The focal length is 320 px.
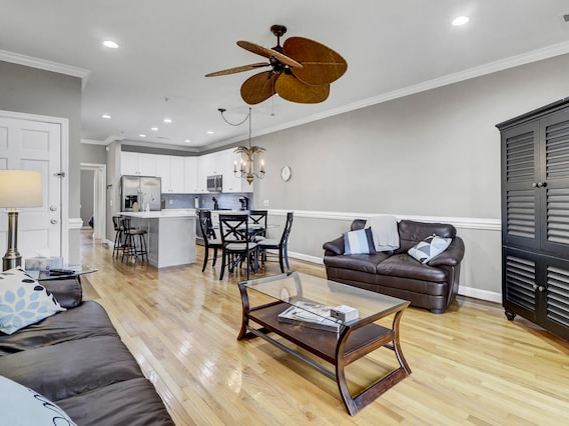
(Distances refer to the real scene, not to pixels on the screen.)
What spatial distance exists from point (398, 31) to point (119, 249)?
662cm

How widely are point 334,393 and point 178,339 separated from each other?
1.45 metres

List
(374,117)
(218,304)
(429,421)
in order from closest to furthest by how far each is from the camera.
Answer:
1. (429,421)
2. (218,304)
3. (374,117)

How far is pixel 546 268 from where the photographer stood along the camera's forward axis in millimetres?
2541

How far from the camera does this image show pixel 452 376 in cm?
213

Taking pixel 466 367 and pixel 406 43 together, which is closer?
pixel 466 367

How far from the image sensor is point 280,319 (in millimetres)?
2439

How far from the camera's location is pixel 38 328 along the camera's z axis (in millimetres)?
1845

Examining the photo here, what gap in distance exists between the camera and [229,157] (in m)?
8.05

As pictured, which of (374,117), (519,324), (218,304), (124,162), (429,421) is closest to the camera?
(429,421)

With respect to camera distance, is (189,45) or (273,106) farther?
(273,106)

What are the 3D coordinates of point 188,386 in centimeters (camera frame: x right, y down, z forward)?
(-62, 113, 208)

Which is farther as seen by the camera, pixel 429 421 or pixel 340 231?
pixel 340 231

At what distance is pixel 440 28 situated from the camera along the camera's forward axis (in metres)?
2.87

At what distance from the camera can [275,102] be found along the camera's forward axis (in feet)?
16.8

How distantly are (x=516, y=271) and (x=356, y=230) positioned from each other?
1959mm

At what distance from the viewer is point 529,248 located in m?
2.74

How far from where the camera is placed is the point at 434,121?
4.14 metres

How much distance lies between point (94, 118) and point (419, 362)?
22.2 ft

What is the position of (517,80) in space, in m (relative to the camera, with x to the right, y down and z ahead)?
(2.61, -1.48, 3.41)

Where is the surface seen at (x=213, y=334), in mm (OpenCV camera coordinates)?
(-630, 1093, 2866)

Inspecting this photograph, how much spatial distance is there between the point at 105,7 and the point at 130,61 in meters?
1.06

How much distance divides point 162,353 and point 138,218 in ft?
15.6
